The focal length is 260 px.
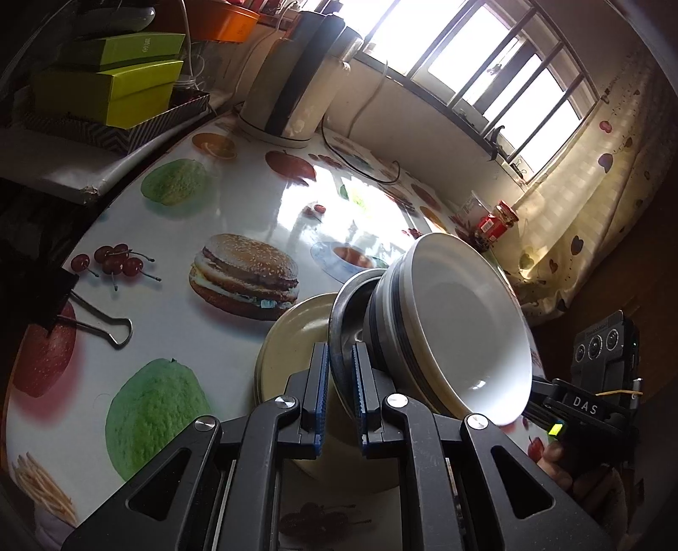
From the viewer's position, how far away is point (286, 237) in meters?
0.257

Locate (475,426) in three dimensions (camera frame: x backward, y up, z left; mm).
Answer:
(-60, -42, -41)

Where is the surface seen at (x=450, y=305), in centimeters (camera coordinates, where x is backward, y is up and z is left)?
(-14.8, -1.3, -6.9)

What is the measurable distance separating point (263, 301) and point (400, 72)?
0.633 meters

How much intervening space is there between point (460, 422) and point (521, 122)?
3.038 feet

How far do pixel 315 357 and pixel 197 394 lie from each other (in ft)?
0.304

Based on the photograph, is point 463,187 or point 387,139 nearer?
point 387,139

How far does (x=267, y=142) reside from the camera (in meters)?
0.365

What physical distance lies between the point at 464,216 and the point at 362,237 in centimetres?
43.9

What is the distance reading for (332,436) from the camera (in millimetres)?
132

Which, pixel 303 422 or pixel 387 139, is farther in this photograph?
pixel 387 139

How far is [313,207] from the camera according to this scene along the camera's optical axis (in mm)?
313

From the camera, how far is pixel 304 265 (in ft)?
0.808

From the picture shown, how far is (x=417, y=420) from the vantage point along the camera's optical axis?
0.217 ft

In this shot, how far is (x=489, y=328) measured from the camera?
146mm

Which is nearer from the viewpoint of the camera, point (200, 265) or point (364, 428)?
point (364, 428)

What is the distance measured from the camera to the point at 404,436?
63 millimetres

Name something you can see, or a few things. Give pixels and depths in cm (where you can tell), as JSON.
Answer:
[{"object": "table", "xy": [237, 203], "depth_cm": 25.0}, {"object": "black binder clip", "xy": [76, 309]}, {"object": "metal dish", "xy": [345, 326], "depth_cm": 13.0}, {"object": "electric kettle", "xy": [296, 88], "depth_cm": 26.1}]
